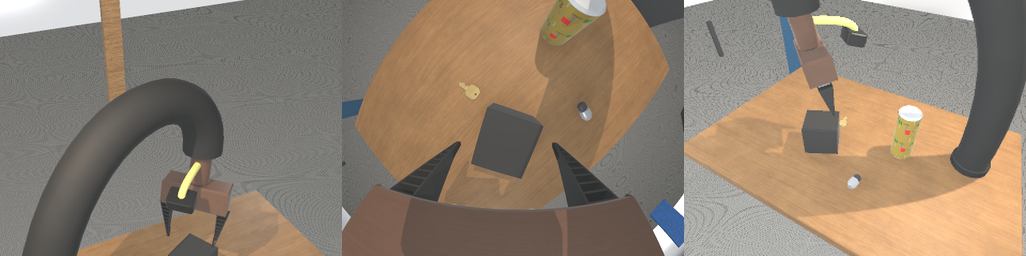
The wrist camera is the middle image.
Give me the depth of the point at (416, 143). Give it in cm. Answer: 27.3 cm
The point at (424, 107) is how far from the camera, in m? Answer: 0.256 m
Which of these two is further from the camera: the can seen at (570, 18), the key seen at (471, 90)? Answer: the key
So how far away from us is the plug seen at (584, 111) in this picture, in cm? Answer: 24.8 cm
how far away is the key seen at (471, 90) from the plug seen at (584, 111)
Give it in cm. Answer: 20.6 cm
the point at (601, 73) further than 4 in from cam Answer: yes
